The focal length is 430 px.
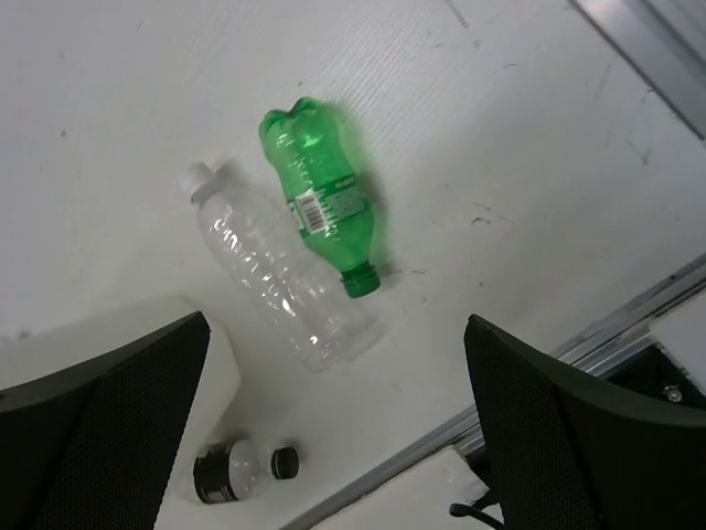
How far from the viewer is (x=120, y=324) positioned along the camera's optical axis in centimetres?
49.8

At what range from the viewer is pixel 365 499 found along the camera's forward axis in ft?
1.553

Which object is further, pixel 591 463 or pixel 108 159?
pixel 108 159

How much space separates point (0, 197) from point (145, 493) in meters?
0.544

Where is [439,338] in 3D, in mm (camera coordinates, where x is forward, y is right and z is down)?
(396, 79, 61)

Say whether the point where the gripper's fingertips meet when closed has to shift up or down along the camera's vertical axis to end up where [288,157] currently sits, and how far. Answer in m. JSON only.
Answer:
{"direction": "up", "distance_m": 0.104}

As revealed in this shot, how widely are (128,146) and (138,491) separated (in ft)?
1.335

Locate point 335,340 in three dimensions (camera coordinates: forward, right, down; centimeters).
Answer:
(42.7, -1.7, 6.8)

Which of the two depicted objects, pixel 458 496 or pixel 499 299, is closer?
pixel 499 299

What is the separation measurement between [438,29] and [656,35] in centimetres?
14.7

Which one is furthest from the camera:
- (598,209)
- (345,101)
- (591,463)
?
(345,101)

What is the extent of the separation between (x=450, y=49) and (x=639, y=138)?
0.152 metres

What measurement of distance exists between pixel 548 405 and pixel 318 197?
269mm

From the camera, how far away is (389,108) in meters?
0.348

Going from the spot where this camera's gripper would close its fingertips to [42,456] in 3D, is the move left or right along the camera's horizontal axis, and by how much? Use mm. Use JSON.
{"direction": "left", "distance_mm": 46}

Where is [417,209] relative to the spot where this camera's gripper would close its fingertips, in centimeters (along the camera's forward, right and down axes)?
(21.7, 6.1, -7.0)

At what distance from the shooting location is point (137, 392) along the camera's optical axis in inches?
4.01

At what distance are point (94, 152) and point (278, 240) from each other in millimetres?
218

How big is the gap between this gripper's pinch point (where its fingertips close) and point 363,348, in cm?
27.8

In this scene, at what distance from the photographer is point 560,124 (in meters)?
0.319

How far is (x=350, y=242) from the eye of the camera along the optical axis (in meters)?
0.342

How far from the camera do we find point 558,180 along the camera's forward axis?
1.083ft

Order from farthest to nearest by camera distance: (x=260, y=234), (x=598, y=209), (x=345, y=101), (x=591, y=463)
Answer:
(x=260, y=234), (x=345, y=101), (x=598, y=209), (x=591, y=463)

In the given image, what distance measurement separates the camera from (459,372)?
401 millimetres

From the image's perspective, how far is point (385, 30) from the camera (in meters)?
0.332

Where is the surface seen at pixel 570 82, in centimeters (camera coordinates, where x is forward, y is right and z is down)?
(30.9, 15.7, -13.7)

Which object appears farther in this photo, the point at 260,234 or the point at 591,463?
the point at 260,234
